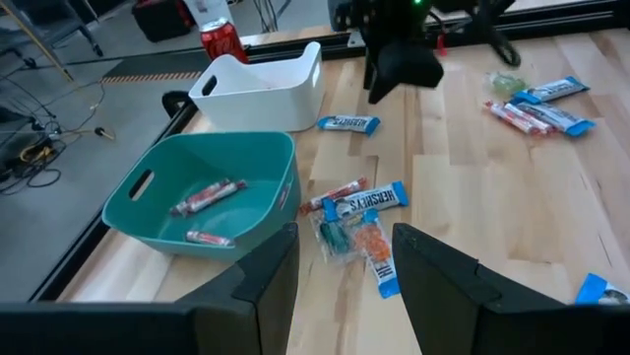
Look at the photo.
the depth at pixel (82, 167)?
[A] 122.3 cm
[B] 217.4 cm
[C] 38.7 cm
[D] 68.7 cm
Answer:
B
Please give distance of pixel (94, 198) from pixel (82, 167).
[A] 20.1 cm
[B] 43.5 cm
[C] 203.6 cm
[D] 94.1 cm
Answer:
B
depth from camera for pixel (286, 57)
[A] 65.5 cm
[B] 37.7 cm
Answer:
A
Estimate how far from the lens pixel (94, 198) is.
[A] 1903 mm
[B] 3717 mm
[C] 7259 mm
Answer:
A
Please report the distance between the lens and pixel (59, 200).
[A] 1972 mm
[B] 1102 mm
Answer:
A
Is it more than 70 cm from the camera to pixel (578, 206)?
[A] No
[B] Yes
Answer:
A
